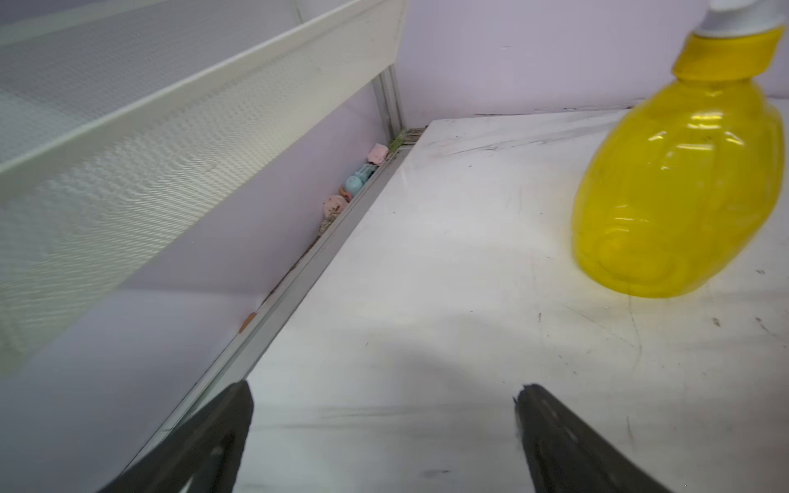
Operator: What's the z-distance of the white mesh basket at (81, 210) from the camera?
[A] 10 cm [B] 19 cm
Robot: [A]
